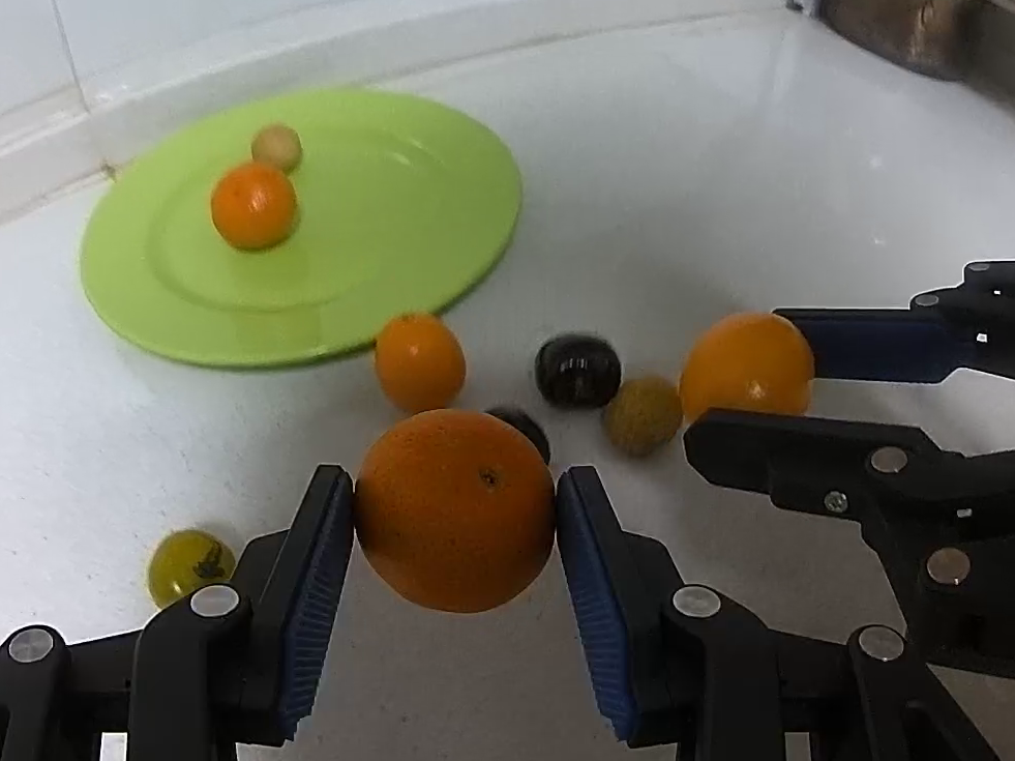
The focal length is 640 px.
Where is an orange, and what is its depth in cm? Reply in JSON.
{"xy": [452, 503], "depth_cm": 10.7}
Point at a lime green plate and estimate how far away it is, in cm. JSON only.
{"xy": [407, 189], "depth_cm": 31.2}
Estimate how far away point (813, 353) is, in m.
0.142
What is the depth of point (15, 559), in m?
0.177
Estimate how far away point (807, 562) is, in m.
0.176
